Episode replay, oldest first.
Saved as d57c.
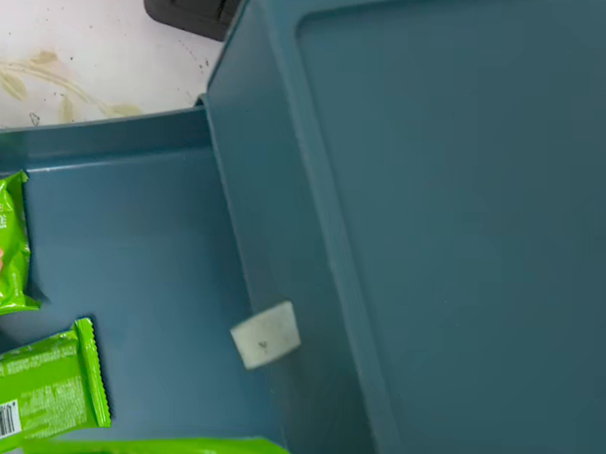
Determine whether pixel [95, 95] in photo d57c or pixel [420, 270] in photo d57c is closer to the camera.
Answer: Pixel [420, 270] in photo d57c
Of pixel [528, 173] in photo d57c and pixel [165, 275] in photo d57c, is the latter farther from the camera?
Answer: Yes
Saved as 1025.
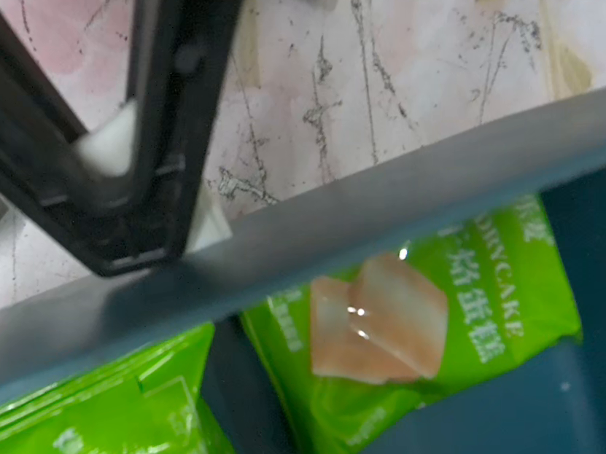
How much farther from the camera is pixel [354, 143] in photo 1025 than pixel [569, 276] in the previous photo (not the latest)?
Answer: 34 millimetres
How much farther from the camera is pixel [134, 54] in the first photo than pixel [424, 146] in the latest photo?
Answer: 137 millimetres
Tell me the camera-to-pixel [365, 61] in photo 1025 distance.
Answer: 202 millimetres
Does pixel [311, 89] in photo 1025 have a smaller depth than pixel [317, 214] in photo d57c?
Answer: No
